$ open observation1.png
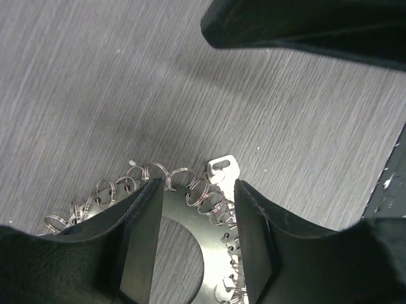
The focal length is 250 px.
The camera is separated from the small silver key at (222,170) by 191 mm.
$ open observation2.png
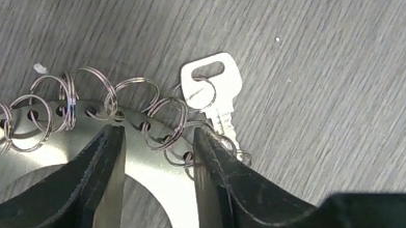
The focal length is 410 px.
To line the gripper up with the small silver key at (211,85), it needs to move 22 mm to the right.
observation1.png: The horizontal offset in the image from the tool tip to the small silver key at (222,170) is 18 mm to the right.
